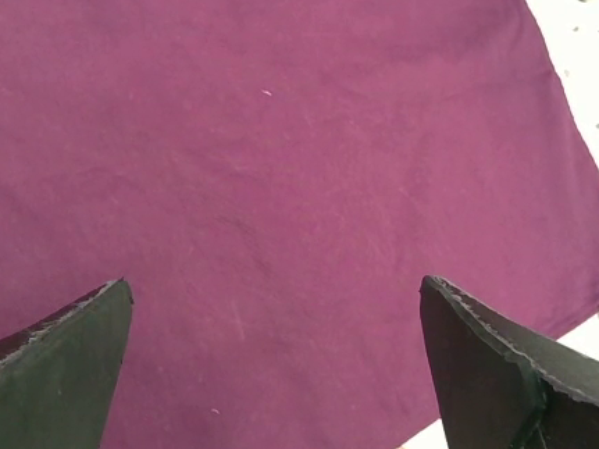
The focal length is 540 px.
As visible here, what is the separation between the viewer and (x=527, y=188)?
0.416 metres

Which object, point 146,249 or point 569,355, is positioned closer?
point 569,355

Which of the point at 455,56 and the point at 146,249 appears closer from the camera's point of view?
the point at 146,249

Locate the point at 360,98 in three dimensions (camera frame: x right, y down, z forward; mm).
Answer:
(40, -83, 353)

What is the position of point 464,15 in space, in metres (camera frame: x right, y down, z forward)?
(0.135, -0.171, 0.432)

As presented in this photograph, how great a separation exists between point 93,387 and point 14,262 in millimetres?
136

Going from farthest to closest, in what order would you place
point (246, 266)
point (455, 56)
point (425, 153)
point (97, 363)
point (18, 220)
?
point (455, 56) → point (425, 153) → point (246, 266) → point (18, 220) → point (97, 363)

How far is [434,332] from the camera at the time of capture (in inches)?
5.26

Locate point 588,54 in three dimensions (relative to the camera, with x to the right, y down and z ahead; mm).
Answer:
(288, -169, 523)

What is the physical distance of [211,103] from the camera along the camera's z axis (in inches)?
11.74

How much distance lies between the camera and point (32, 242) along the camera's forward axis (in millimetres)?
238

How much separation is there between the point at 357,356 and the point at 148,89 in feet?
0.605

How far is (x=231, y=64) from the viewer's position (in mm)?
310

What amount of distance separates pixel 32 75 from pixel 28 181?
0.172 feet

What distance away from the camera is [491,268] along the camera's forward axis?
14.77 inches

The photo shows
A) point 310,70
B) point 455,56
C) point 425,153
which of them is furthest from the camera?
point 455,56

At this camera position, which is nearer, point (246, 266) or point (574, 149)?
point (246, 266)

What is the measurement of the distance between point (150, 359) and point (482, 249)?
23.5 cm

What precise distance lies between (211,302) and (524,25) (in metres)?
0.383

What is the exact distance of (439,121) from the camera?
386 millimetres

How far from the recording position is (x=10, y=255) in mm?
233

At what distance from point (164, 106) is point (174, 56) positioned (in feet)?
0.103

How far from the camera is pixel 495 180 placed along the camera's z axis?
40.0cm
